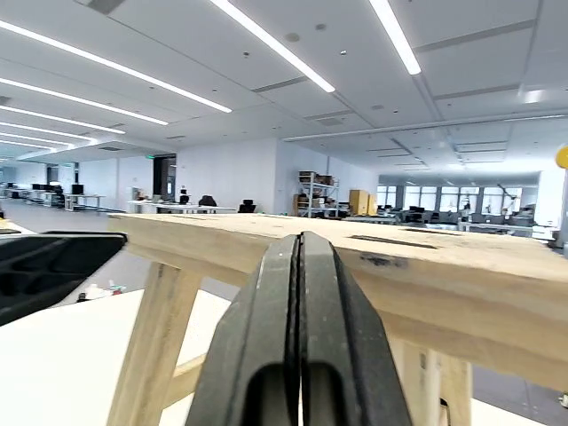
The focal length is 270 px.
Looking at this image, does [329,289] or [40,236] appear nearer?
[329,289]

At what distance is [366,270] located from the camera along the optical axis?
11.3cm

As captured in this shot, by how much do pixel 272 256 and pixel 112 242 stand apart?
0.164 metres

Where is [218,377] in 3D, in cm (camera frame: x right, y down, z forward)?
(-1.6, 3.3, 5.8)

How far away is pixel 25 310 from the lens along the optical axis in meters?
0.150

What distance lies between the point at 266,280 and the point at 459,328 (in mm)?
78

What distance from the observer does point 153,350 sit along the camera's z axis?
22.0 cm

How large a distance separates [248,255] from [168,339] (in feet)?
0.414

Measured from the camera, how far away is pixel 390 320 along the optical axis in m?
0.111

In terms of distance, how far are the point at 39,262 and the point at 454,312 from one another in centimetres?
22.4

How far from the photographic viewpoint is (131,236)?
0.235 metres

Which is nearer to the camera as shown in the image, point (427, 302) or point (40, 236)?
point (427, 302)

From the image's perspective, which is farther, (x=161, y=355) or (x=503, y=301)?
(x=161, y=355)

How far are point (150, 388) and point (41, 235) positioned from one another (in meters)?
0.144

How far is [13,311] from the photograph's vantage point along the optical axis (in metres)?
0.146

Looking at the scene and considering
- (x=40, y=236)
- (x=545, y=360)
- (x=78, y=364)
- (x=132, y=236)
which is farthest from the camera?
(x=78, y=364)

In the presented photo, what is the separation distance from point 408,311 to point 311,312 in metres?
0.060

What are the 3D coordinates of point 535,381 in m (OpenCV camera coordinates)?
(0.089, 0.057, 0.097)

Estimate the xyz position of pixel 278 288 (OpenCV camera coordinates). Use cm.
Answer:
(-0.4, 1.6, 7.0)

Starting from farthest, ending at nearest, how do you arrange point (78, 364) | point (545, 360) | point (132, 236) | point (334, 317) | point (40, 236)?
point (78, 364), point (132, 236), point (40, 236), point (545, 360), point (334, 317)

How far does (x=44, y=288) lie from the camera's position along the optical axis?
16.1 cm

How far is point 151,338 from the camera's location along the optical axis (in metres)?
0.220

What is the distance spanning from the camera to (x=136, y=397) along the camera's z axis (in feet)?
0.726
